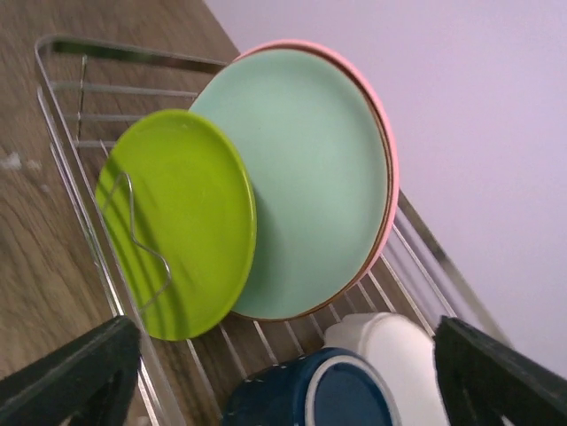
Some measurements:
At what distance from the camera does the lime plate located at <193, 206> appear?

Roughly 22.4 centimetres

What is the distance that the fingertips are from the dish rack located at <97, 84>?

Roughly 38.6 centimetres

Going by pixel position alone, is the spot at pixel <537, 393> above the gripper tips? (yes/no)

No

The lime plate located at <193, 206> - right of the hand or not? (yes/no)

No

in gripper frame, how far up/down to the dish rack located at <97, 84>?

4.0 centimetres up

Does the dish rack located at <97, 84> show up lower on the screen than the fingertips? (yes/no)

No

